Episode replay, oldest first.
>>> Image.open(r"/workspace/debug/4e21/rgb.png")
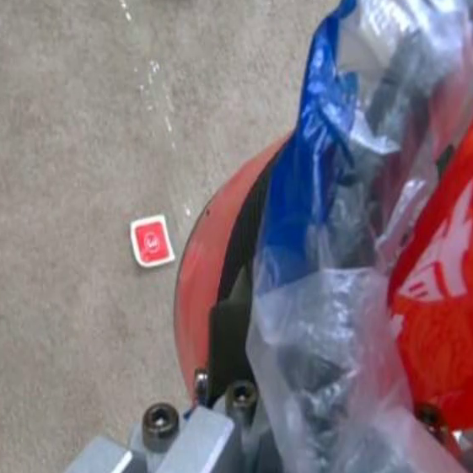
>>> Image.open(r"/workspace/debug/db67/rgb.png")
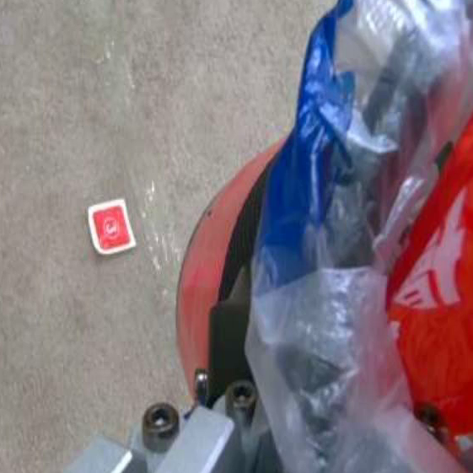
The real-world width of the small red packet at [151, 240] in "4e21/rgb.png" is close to 4.8 centimeters.
